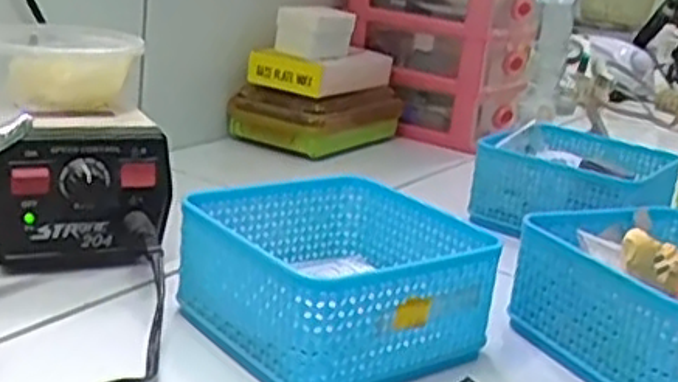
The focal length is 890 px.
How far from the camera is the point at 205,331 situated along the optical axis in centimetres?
46.4

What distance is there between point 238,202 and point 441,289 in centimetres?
13.3

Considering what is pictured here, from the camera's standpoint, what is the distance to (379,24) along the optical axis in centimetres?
96.2

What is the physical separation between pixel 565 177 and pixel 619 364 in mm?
223

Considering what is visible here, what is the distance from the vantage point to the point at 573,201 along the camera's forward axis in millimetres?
640

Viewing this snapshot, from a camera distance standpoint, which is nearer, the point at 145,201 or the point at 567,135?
the point at 145,201

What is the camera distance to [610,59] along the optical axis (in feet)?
4.351

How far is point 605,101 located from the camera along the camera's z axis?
126.3cm

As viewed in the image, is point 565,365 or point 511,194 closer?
point 565,365

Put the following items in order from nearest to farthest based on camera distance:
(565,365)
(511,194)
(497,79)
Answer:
(565,365) < (511,194) < (497,79)

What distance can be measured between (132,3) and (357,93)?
9.72 inches

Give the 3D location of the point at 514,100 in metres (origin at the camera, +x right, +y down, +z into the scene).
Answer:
(0.190, -0.098, 0.965)

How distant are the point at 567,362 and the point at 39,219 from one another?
300 mm

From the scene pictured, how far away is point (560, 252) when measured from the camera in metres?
0.470

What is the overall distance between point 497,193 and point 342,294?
0.301m

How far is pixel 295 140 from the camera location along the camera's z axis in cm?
80.6

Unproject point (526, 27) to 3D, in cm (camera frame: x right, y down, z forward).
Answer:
(19.9, -17.3, 94.2)

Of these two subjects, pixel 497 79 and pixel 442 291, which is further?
pixel 497 79

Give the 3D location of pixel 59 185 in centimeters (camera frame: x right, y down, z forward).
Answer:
(-15.6, -0.3, 50.0)

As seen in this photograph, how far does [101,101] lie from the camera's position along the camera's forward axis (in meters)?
0.552

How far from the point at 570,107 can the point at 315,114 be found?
53.3 cm

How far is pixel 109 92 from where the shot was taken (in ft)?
1.811

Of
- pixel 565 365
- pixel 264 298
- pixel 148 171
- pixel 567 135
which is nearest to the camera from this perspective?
pixel 264 298
